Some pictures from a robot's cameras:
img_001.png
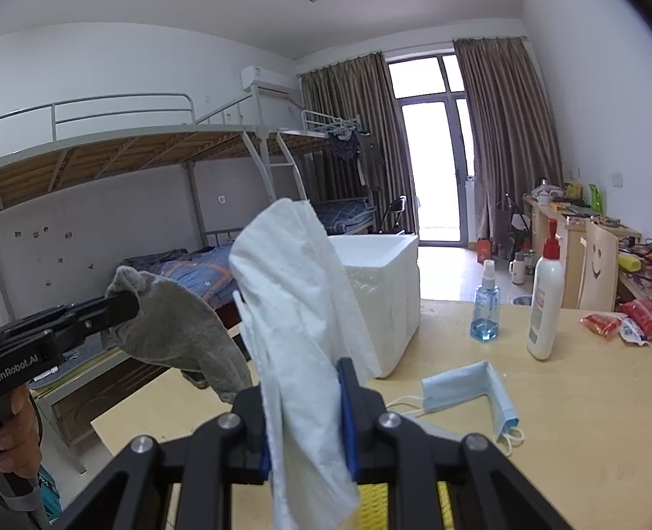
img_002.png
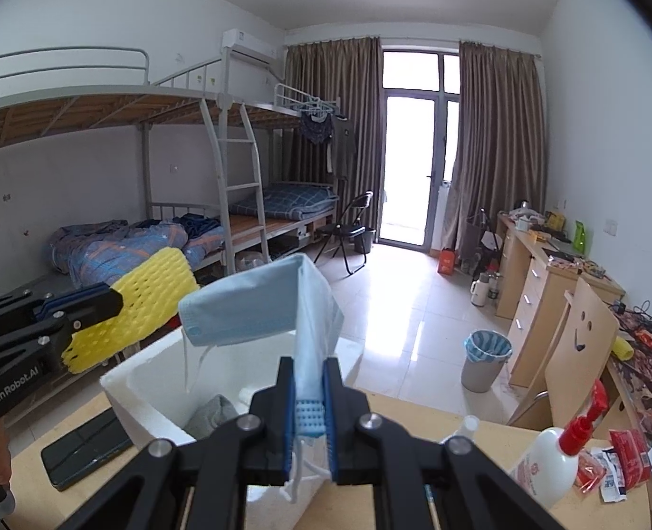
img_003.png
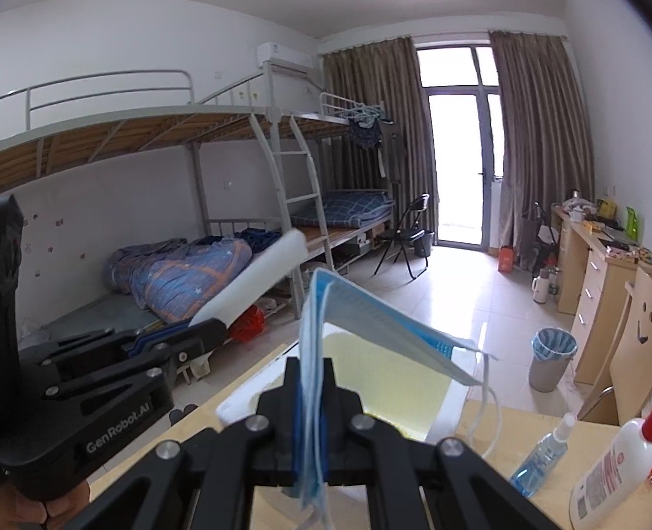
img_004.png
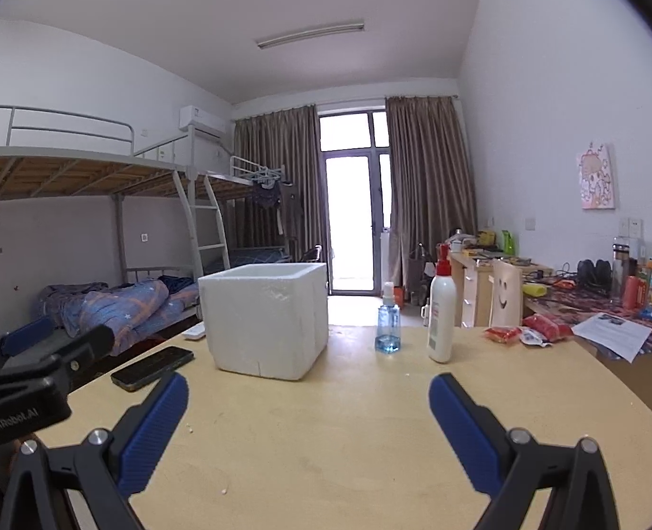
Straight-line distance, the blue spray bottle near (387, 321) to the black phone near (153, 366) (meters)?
0.42
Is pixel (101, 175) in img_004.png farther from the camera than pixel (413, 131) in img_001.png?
Nope.
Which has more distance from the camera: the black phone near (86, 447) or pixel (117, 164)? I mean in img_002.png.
pixel (117, 164)
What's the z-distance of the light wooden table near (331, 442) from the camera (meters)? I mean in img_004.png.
0.27
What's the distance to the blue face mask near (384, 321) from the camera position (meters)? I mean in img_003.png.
0.13
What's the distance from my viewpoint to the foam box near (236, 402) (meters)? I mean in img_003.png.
0.21
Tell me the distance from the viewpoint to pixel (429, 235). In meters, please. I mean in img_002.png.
3.42
